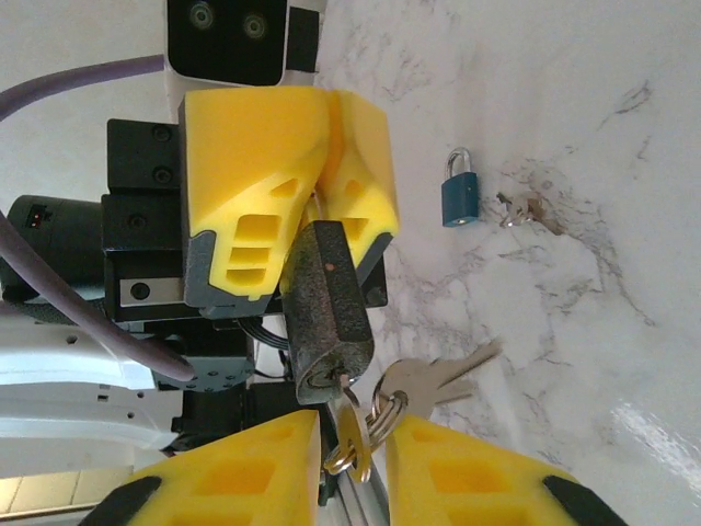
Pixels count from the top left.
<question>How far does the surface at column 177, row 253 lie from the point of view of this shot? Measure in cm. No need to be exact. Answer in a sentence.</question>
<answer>Looking through the camera, the surface at column 177, row 253 is about 15 centimetres away.</answer>
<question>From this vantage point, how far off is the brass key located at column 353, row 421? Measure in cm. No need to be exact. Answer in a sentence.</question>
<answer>Along the camera's viewing axis, the brass key located at column 353, row 421 is 8 centimetres out.</answer>
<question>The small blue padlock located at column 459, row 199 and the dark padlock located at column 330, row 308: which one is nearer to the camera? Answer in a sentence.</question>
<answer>Looking at the small blue padlock located at column 459, row 199 and the dark padlock located at column 330, row 308, the camera sits closer to the dark padlock.</answer>
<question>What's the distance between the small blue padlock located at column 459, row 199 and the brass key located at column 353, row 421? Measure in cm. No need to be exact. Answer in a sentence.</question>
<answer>Going straight from the small blue padlock located at column 459, row 199 to the brass key located at column 353, row 421 covers 17 centimetres.</answer>
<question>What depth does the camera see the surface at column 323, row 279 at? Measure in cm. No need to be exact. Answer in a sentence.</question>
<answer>From the look of it, the surface at column 323, row 279 is 8 centimetres from the camera.</answer>
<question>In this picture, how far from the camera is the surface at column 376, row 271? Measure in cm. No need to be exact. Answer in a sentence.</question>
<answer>The surface at column 376, row 271 sits 16 centimetres from the camera.</answer>
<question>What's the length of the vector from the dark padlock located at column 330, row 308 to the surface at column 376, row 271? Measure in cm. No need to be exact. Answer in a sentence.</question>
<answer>The dark padlock located at column 330, row 308 and the surface at column 376, row 271 are 9 centimetres apart.</answer>
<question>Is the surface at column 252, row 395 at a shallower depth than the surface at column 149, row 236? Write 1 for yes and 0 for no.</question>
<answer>0</answer>
